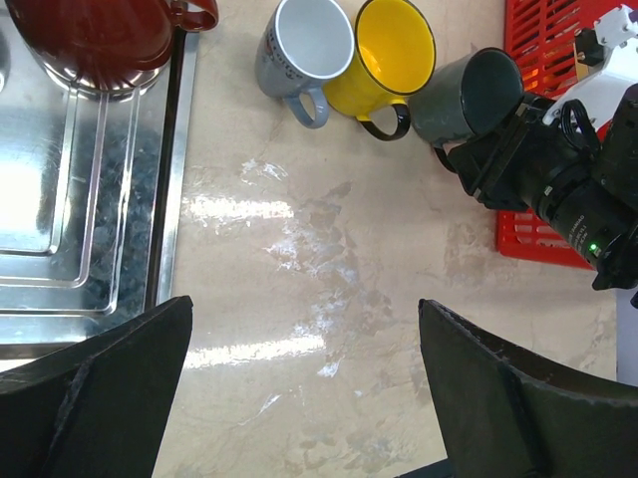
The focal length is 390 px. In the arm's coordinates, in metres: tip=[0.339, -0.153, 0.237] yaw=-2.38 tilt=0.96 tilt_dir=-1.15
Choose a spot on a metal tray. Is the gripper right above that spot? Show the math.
Metal tray: pixel (60, 250)
Spot straight below the gripper: (205, 278)
Error right in the image: about -0.111 m
Error up in the image: about 0.023 m
Image right, in the arm's axes = (cos(yaw), sin(yaw)) = (cos(-2.38), sin(-2.38)) = (-0.724, -0.690)
Image up, in the arm's axes = (-sin(yaw), cos(yaw)) = (0.690, -0.724)
Move = error right * image right + error up * image up = -0.111 * (-0.724, -0.690) + 0.023 * (0.690, -0.724) = (0.096, 0.060) m
Goal = tip + move = (0.339, -0.153) + (0.096, 0.060) = (0.435, -0.093) m
Length of the move = sqrt(0.096^2 + 0.060^2) = 0.113 m
Lined up (within 0.02 m)? 0.113 >= 0.02, so no
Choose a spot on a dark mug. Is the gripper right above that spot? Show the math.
Dark mug: pixel (464, 94)
Spot straight below the gripper: (205, 278)
Error right in the image: about 0.224 m
Error up in the image: about 0.178 m
Image right, in the arm's axes = (cos(yaw), sin(yaw)) = (cos(-2.38), sin(-2.38)) = (-0.724, -0.690)
Image up, in the arm's axes = (-sin(yaw), cos(yaw)) = (0.690, -0.724)
Move = error right * image right + error up * image up = 0.224 * (-0.724, -0.690) + 0.178 * (0.690, -0.724) = (-0.039, -0.283) m
Goal = tip + move = (0.339, -0.153) + (-0.039, -0.283) = (0.300, -0.436) m
Length of the move = sqrt((-0.039)^2 + (-0.283)^2) = 0.286 m
Lined up (within 0.02 m)? 0.286 >= 0.02, so no
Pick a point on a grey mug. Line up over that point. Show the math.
Grey mug: pixel (309, 46)
Spot straight below the gripper: (205, 278)
Error right in the image: about 0.065 m
Error up in the image: about 0.190 m
Image right, in the arm's axes = (cos(yaw), sin(yaw)) = (cos(-2.38), sin(-2.38)) = (-0.724, -0.690)
Image up, in the arm's axes = (-sin(yaw), cos(yaw)) = (0.690, -0.724)
Move = error right * image right + error up * image up = 0.065 * (-0.724, -0.690) + 0.190 * (0.690, -0.724) = (0.084, -0.182) m
Goal = tip + move = (0.339, -0.153) + (0.084, -0.182) = (0.423, -0.335) m
Length of the move = sqrt(0.084^2 + (-0.182)^2) = 0.200 m
Lined up before moving (within 0.02 m)? 0.200 >= 0.02, so no
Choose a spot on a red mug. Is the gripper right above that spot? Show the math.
Red mug: pixel (94, 35)
Spot straight below the gripper: (205, 278)
Error right in the image: about -0.087 m
Error up in the image: about 0.166 m
Image right, in the arm's axes = (cos(yaw), sin(yaw)) = (cos(-2.38), sin(-2.38)) = (-0.724, -0.690)
Image up, in the arm's axes = (-sin(yaw), cos(yaw)) = (0.690, -0.724)
Move = error right * image right + error up * image up = -0.087 * (-0.724, -0.690) + 0.166 * (0.690, -0.724) = (0.178, -0.060) m
Goal = tip + move = (0.339, -0.153) + (0.178, -0.060) = (0.517, -0.213) m
Length of the move = sqrt(0.178^2 + (-0.060)^2) = 0.188 m
Lined up (within 0.02 m)? 0.188 >= 0.02, so no
